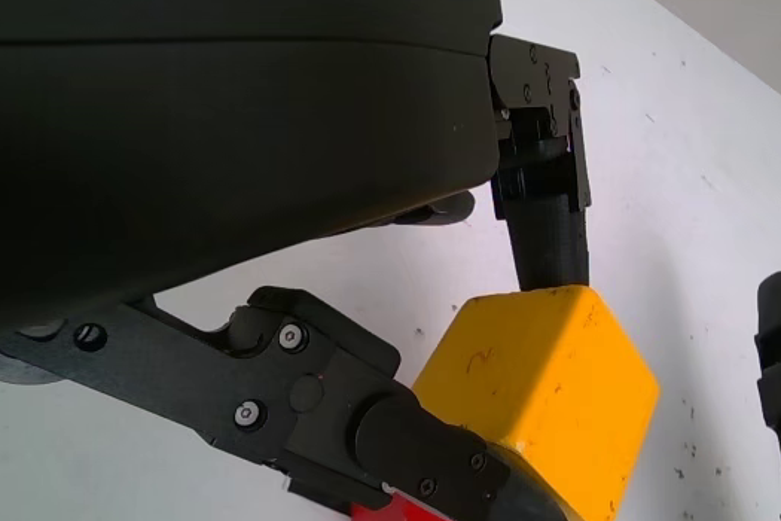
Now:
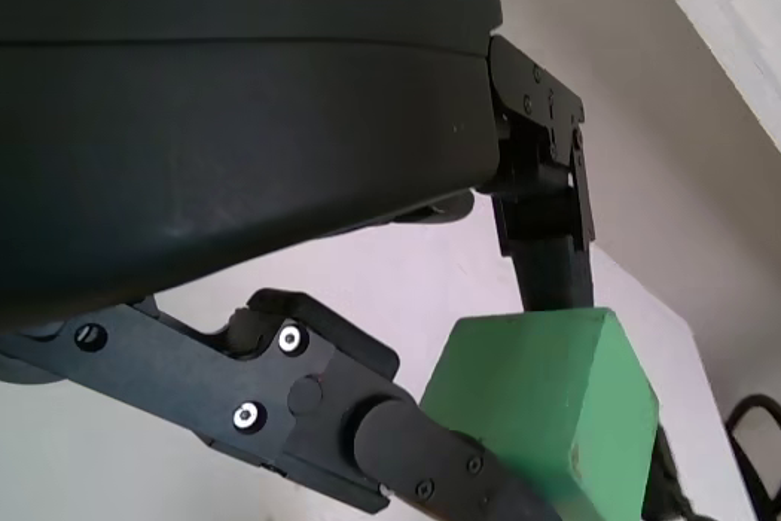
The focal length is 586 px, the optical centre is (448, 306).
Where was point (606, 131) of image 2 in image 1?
out of view
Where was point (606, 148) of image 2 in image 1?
out of view
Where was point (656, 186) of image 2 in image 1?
out of view
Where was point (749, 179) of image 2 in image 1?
out of view
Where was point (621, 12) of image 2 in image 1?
out of view
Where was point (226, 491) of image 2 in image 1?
[366, 303]
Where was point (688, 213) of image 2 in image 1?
out of view
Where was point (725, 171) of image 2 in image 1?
out of view
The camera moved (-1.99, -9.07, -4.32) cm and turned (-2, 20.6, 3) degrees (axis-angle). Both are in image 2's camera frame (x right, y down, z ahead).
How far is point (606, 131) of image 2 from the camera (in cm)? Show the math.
In image 1: out of view, so can't triangulate
Estimated depth ≈ 61.4 cm
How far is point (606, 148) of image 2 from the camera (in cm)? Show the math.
In image 1: out of view, so can't triangulate
Estimated depth ≈ 62.9 cm
